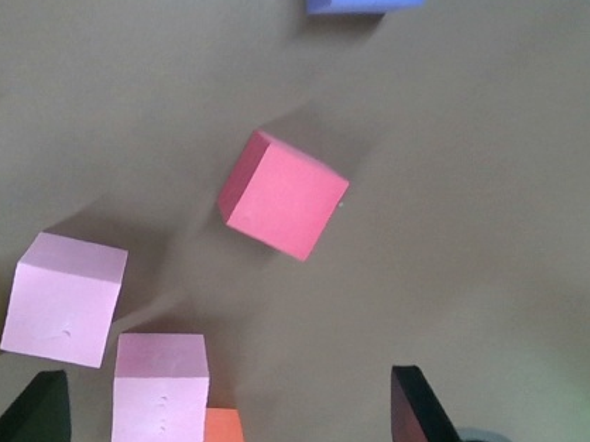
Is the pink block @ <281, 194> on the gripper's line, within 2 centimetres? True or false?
False
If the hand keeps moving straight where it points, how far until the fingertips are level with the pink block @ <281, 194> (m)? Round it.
Approx. 0.18 metres
